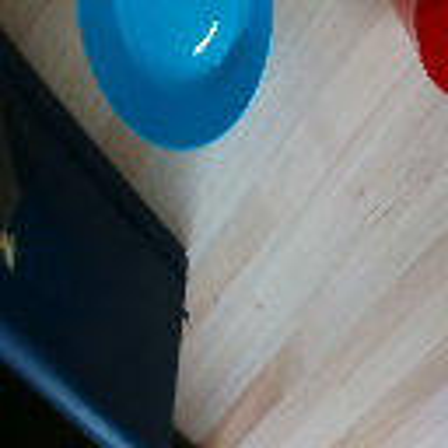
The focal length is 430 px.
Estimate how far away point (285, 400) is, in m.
0.416
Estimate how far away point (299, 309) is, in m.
0.379
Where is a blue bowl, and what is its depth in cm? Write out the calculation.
Position in the image: (176, 68)
Opposite edges: (96, 75), (260, 75)
Apparent size = 260 − 96 = 164 px
Physical size ≈ 10.8 cm
Distance from the camera = focal length × physical size / apparent size = 430 × 10.8 / 164 = 28.3 cm
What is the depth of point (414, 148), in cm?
32.9
